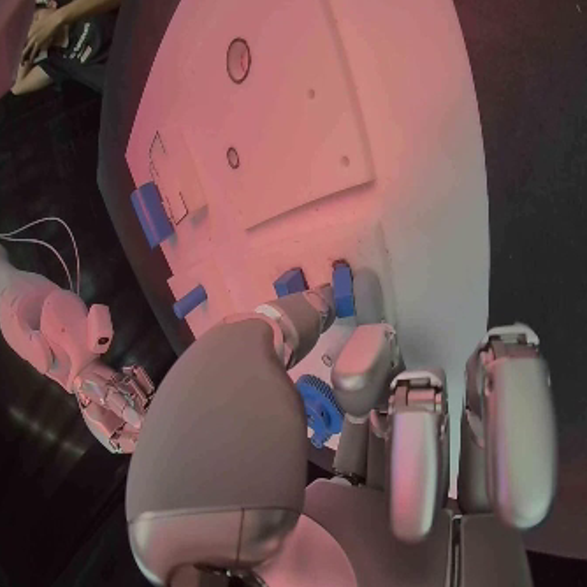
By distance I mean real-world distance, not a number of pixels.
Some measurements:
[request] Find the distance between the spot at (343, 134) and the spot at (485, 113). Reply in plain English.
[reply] I'd say 6.3cm.
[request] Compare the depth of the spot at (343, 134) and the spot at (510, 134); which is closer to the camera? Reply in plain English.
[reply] Closer: the spot at (510, 134)
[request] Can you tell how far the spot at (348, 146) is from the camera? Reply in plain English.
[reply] About 10.5cm from the camera.
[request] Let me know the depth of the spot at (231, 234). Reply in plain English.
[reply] I'd estimate 20.8cm.
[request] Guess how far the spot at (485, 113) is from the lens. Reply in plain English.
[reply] I'd say 6.7cm.
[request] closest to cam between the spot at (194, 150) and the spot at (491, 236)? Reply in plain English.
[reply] The spot at (491, 236) is nearer the lens.
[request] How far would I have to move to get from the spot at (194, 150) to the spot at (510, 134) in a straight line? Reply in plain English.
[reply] Roughly 21.3cm in a straight line.
